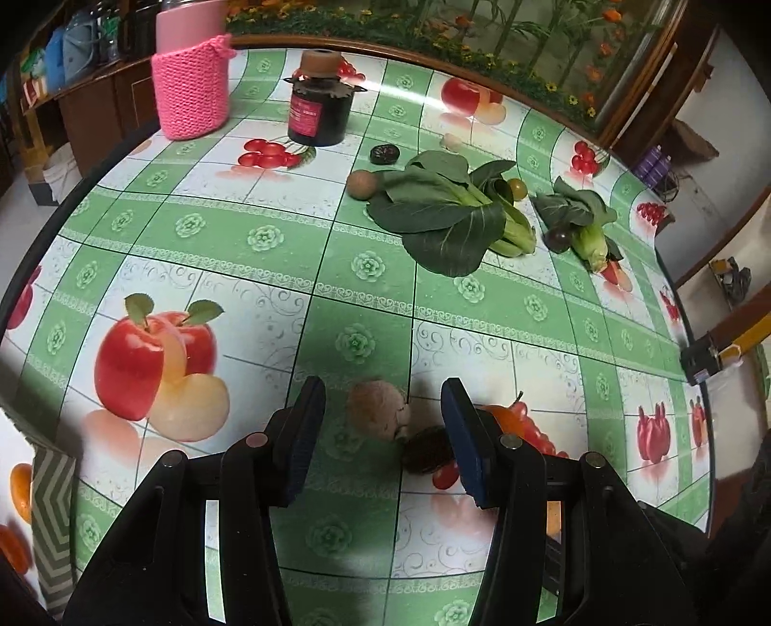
1. After mirroring the image left-to-right, would the dark plum sit to the right or left of the dark jar?
Left.
2. From the camera's view, the space between the dark plum and the pale brown fruit at x=378, y=410 lies on which side of the pale brown fruit at x=378, y=410, right or left?
Right.
3. If the green-yellow fruit at x=518, y=188 gets picked up only if it is not farther from the camera than the pale brown fruit at x=378, y=410, does the green-yellow fruit at x=518, y=188 get picked up?
No.
4. Suppose the dark jar is to be moved into the mandarin at x=506, y=417's column of the photo. Is the needed shift toward the left?
No.
5. Suppose the planner mirrors the frame horizontally. Which side, left or right, holds the green-yellow fruit at x=518, y=188?
Left.
